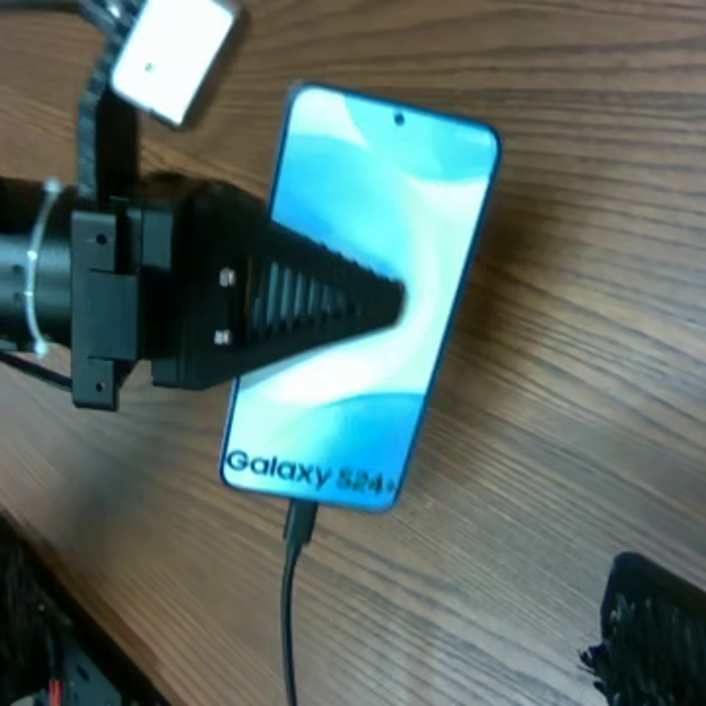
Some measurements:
You point straight at the phone at (389, 165) after moving 2 centimetres to the right and 4 centimetres up.
Projected onto the approach axis, the distance from the fingertips to the phone at (389, 165) comes to 15 centimetres.
